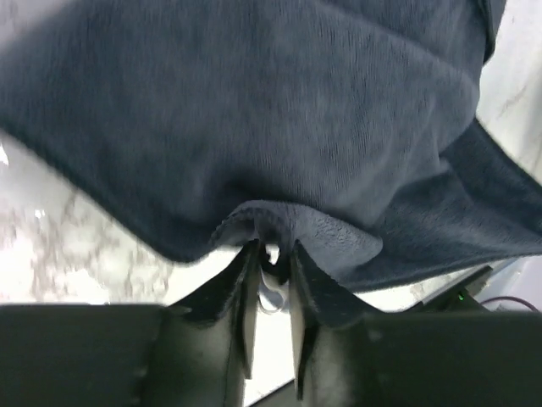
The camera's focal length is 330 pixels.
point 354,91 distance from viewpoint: 5.7 inches
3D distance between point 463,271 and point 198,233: 20.1 inches
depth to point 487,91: 10.8 inches
